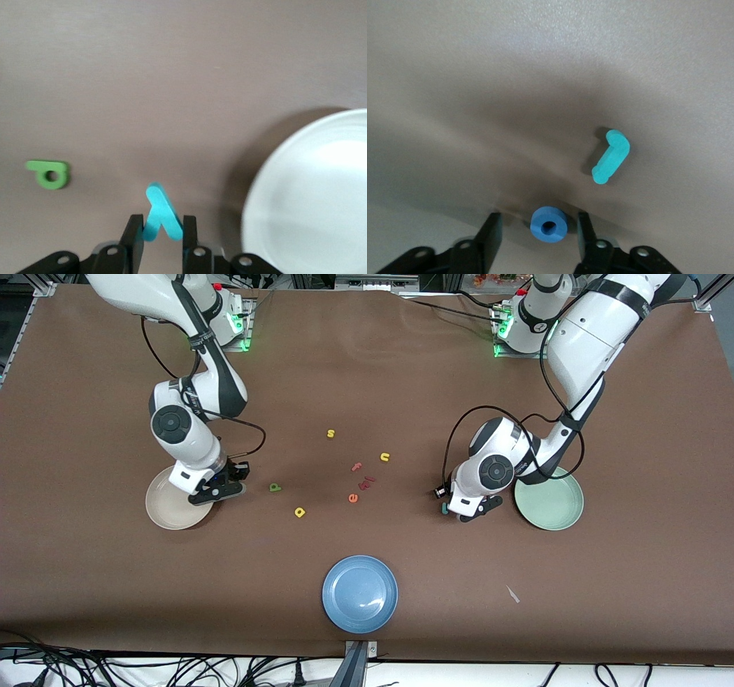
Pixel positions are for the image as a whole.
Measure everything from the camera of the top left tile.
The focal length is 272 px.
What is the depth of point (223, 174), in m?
0.239
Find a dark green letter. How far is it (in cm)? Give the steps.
Pixel: (49, 174)
Endpoints: (46, 188), (48, 160)
Apparent span = sqrt((48 - 46)^2 + (188 - 160)^2) = 28 px
Real span: about 2.4 cm
Depth = focal length * real span / apparent span = 272 * 2.4 / 28 = 23.3 cm
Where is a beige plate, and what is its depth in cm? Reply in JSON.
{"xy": [320, 202], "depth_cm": 24.2}
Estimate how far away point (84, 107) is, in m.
0.226
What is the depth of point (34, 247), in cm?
24.1
